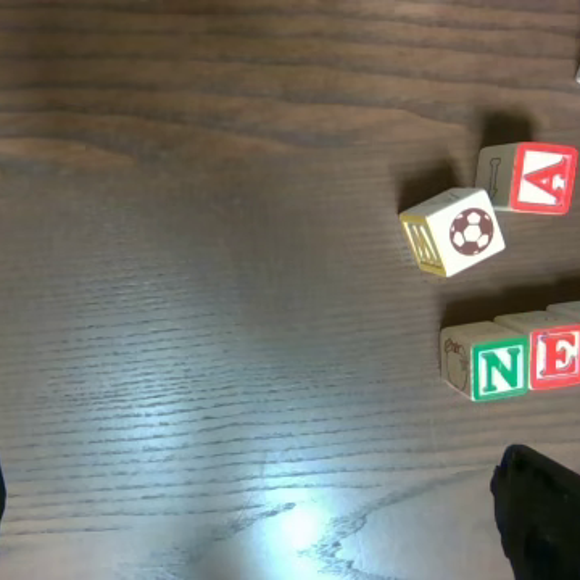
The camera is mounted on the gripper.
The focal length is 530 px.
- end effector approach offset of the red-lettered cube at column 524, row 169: 160 millimeters.
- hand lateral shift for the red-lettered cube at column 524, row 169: 125 millimeters right.
